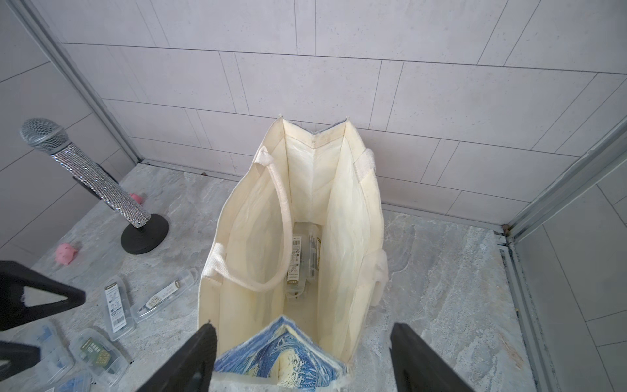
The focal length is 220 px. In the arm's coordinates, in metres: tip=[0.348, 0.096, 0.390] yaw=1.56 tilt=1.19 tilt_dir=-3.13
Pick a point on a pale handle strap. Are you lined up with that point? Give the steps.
Pale handle strap: pixel (216, 264)
Going straight down, the gripper lands: below the image
Error right in the image: about -0.099 m
Error up in the image: about 0.084 m
Image right, in the arm's axes = (cos(yaw), sin(yaw)) = (cos(1.56), sin(1.56)) = (0.011, 1.000)
Image up, in the arm's axes = (-sin(yaw), cos(yaw)) = (-1.000, 0.011)
Move = error right * image right + error up * image up = -0.099 * (0.011, 1.000) + 0.084 * (-1.000, 0.011) = (-0.085, -0.098) m
New position = tip + move = (0.348, 0.096) + (-0.085, -0.098) = (0.263, -0.002) m
Length of the move = sqrt((-0.085)^2 + (-0.098)^2) = 0.130 m
Lined up (within 0.02 m)? 0.130 >= 0.02, so no
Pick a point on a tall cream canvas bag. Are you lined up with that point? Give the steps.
Tall cream canvas bag: pixel (310, 180)
Going straight down, the gripper lands: below the image
Error right in the image: about -0.003 m
Error up in the image: about 0.294 m
Image right, in the arm's axes = (cos(yaw), sin(yaw)) = (cos(1.56), sin(1.56)) = (0.011, 1.000)
Image up, in the arm's axes = (-sin(yaw), cos(yaw)) = (-1.000, 0.011)
Move = error right * image right + error up * image up = -0.003 * (0.011, 1.000) + 0.294 * (-1.000, 0.011) = (-0.294, 0.000) m
New position = tip + move = (0.348, 0.096) + (-0.294, 0.000) = (0.054, 0.096) m
Length of the move = sqrt((-0.294)^2 + 0.000^2) = 0.294 m
Lined up (within 0.02 m)? 0.294 >= 0.02, so no
